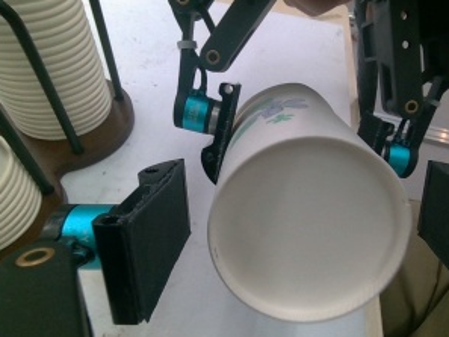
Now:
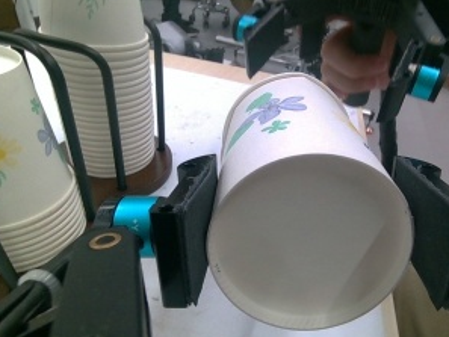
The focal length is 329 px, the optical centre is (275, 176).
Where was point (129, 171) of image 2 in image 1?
[82, 131]
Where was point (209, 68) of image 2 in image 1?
out of view
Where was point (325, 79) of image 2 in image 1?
[299, 8]
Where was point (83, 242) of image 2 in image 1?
on the gripper
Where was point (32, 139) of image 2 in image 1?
out of view
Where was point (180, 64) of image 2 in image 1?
out of view
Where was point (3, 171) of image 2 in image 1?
out of view
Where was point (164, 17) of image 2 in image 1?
out of view
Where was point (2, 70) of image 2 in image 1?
out of view
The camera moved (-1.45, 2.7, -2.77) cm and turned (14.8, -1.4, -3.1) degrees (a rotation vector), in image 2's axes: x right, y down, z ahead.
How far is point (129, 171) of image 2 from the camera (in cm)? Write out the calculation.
Match in image 1: (82, 131)
Lens distortion: small
With the camera's turn undone = (82, 131) rotated by (-14.8, 1.4, 3.1) degrees = (94, 206)
Disparity in x = 94 - 129 = -35 px
Pixels from centre = 94 - 275 = -181 px
Depth = (focal length * move right - pixels from centre * move ahead) / disparity = (329 * (-1.45) - (-181) * (-2.77)) / (-35) = (-477.05 - 501.37) / (-35) = -978.42 / (-35) = 28.0 cm
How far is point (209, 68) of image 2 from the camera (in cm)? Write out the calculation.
Match in image 1: out of view, so can't triangulate
Estimated depth ≈ 56.9 cm
